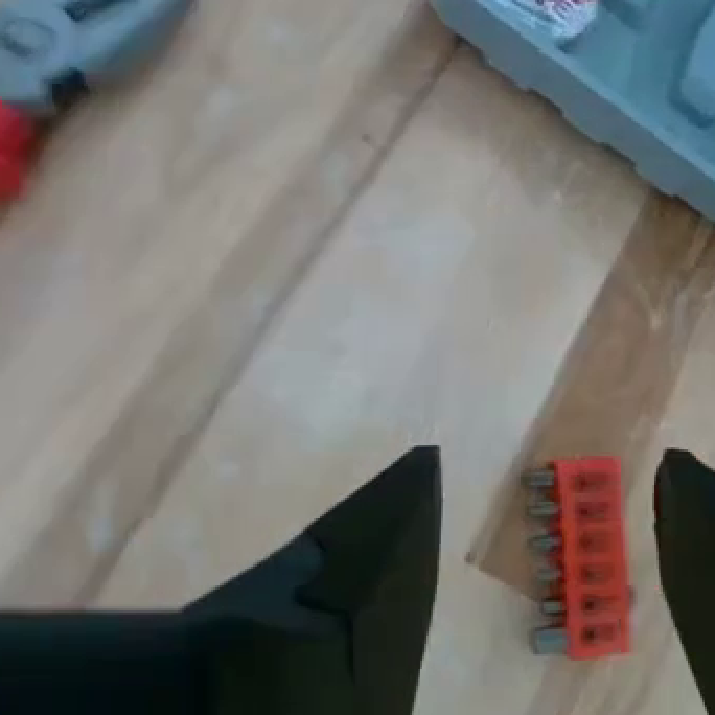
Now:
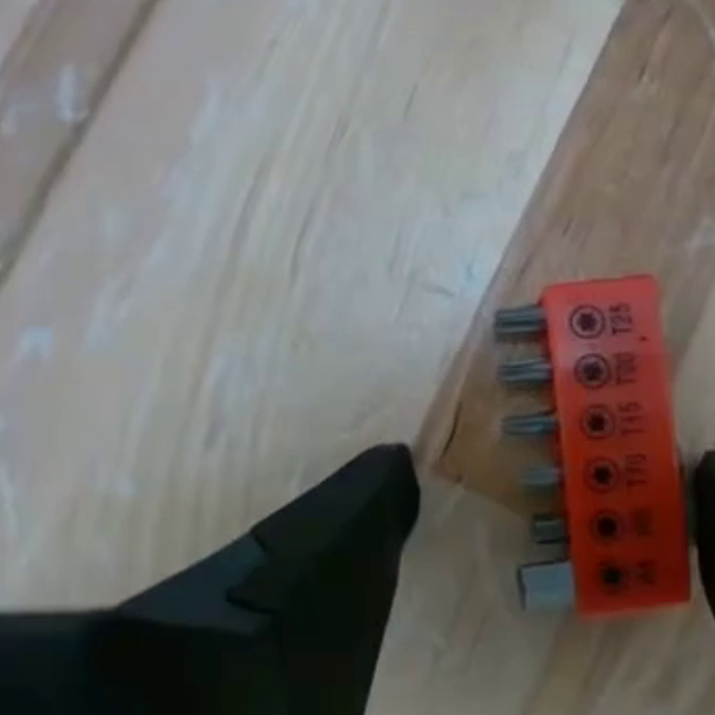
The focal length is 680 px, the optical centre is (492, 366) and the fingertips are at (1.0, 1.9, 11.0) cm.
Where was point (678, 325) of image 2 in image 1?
[624, 485]
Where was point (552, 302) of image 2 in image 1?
[561, 469]
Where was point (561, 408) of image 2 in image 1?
[566, 532]
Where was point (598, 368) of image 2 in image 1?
[588, 510]
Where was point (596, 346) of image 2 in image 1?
[587, 497]
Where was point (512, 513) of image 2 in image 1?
[528, 597]
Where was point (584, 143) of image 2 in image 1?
[577, 370]
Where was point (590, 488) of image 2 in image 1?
[580, 581]
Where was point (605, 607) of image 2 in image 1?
[583, 654]
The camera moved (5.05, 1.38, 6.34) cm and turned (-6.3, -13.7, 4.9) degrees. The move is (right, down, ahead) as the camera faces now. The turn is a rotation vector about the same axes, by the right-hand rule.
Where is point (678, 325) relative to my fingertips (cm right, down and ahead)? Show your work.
Match in image 1: (624, 485)
Lens distortion: small
Corrected for the turn = (624, 485) rotated by (6.3, 13.7, -4.9) degrees = (809, 396)
Shift in x = 809 - 678 = 131 px
Pixels from centre = 809 - 492 = 317 px
Depth = (focal length * move right - pixels from centre * move ahead) / shift = (680 * 5.05 - 317 * 6.34) / 131 = (3434 - 2009.78) / 131 = 1424.22 / 131 = 10.9 cm
Right of the camera = (x - centre x) * depth / focal length = (678 - 492) * 10.9 / 680 = 3.0 cm
Down from the camera = (y - centre y) * depth / focal length = (325 - 366) * 10.9 / 680 = -0.7 cm
From the fingertips = (right, down, depth) - fingertips = (3.0, -0.7, 10.9) - (1.0, 1.9, 11.0) = (2.0, -2.6, -0.1) cm
Would the fingertips close on that exact spot? no
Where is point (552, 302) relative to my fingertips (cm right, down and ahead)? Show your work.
Match in image 1: (561, 469)
Lens distortion: small
Corrected for the turn = (561, 469) rotated by (6.3, 13.7, -4.9) degrees = (737, 383)
Shift in x = 737 - 552 = 185 px
Pixels from centre = 737 - 492 = 245 px
Depth = (focal length * move right - pixels from centre * move ahead) / shift = (680 * 5.05 - 245 * 6.34) / 185 = (3434 - 1553.3) / 185 = 1880.7 / 185 = 10.2 cm
Right of the camera = (x - centre x) * depth / focal length = (552 - 492) * 10.2 / 680 = 0.9 cm
Down from the camera = (y - centre y) * depth / focal length = (302 - 366) * 10.2 / 680 = -1.0 cm
From the fingertips = (right, down, depth) - fingertips = (0.9, -1.0, 10.2) - (1.0, 1.9, 11.0) = (-0.1, -2.9, -0.8) cm
Would the fingertips close on that exact spot? no
